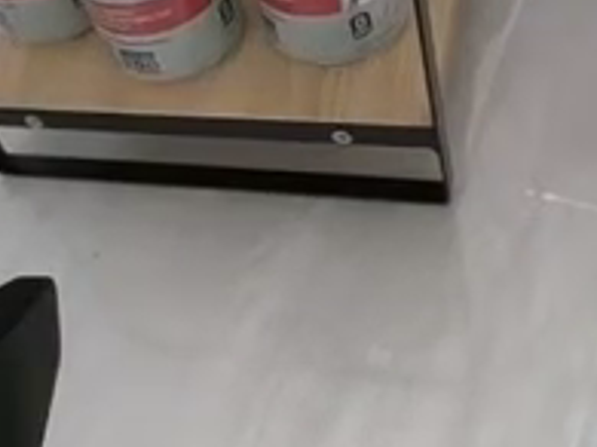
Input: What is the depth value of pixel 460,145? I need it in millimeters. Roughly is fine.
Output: 395 millimeters.
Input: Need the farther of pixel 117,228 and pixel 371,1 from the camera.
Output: Pixel 117,228.
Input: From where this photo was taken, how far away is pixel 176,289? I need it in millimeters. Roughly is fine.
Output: 386 millimeters.
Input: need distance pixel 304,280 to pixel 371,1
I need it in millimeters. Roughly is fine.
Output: 107 millimeters.
